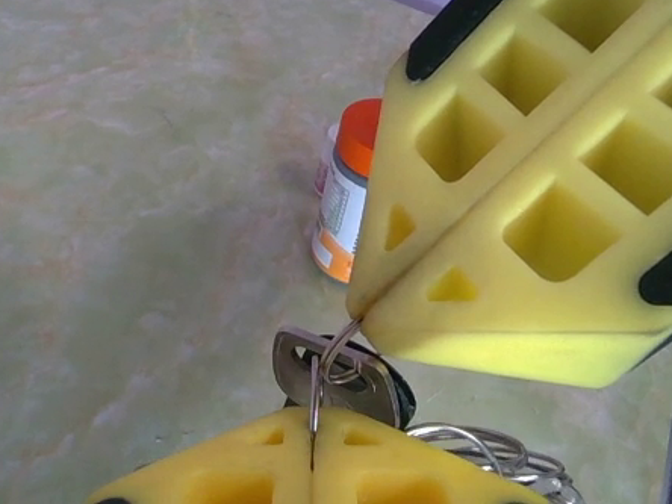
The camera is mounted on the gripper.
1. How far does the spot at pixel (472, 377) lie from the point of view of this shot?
35.1 cm
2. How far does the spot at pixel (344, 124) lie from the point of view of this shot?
31.2 cm
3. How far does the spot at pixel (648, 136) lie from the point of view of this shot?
7.1 cm
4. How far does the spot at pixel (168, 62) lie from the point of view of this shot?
51.4 cm
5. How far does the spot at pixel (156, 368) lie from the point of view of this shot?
31.5 cm
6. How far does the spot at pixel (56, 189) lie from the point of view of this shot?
38.5 cm
